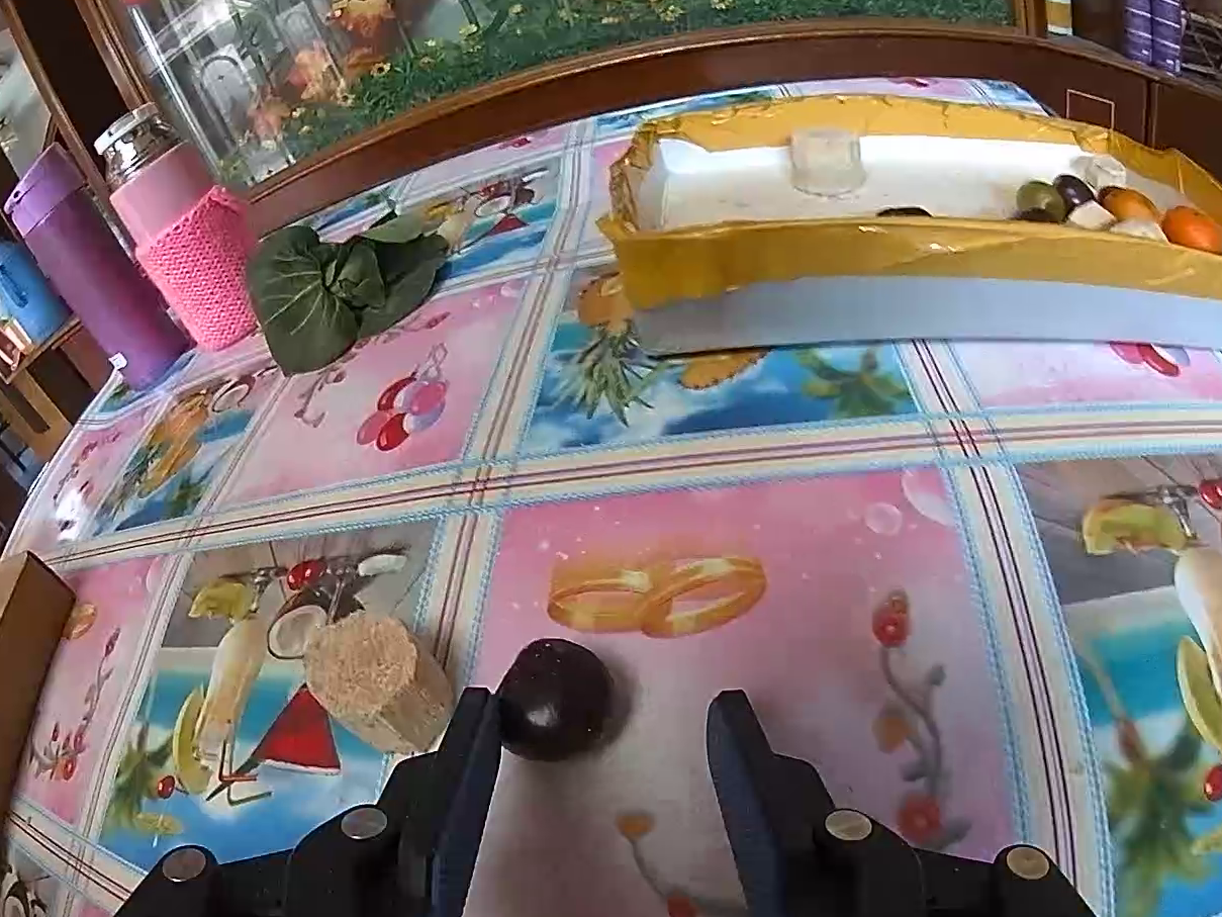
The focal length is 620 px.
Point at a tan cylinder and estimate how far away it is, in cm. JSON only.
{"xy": [376, 679], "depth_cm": 13.2}
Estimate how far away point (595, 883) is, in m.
0.114
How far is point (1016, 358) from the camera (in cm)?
16.6
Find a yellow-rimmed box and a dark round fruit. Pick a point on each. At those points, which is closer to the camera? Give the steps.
Yellow-rimmed box: at (942, 260), depth ≈ 14.9 cm
Dark round fruit: at (557, 699), depth ≈ 12.3 cm
Depths: 12.3 < 14.9
Closer: dark round fruit
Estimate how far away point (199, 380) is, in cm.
34.5
